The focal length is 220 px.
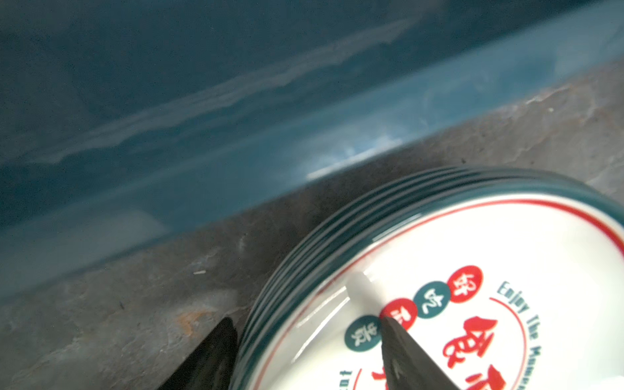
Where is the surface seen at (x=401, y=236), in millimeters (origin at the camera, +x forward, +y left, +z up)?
(78, -31, -14)

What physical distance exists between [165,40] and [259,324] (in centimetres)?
10.0

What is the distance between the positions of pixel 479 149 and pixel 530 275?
2.30 inches

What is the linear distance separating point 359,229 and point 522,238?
0.071 meters

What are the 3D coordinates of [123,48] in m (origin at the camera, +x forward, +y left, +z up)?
(0.079, 0.066, 0.048)

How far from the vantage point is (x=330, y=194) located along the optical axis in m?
0.106

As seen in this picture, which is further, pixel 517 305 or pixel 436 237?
pixel 517 305

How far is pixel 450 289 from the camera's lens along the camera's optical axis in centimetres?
9.8

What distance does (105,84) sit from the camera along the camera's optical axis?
8.1cm

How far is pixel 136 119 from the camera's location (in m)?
0.086

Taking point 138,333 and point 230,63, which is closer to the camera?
point 230,63

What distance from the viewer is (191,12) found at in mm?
80

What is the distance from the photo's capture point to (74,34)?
0.075 meters

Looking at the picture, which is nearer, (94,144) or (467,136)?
(94,144)

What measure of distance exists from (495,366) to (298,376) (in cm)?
10.7

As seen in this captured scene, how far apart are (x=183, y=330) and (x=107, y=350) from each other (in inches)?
1.45

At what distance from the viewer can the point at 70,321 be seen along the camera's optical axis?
101 millimetres

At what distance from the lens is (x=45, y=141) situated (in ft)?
0.274

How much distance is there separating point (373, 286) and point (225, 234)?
0.223ft

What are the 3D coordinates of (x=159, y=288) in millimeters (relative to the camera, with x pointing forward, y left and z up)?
(104, 72, -42)

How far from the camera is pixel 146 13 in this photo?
0.077 metres
